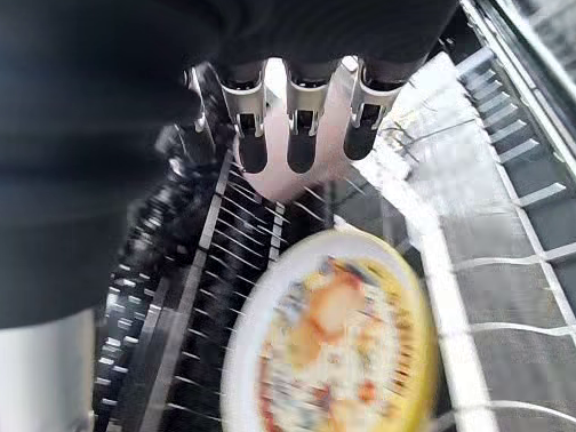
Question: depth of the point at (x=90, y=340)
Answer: Roughly 6.5cm

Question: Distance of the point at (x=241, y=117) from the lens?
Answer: Roughly 15.1cm

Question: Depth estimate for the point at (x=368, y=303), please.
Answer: Roughly 29.1cm

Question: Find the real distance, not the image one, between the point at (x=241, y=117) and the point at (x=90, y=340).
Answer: Roughly 10.9cm

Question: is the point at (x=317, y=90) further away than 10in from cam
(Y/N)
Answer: N

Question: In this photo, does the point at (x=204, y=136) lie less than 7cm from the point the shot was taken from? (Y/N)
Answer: N

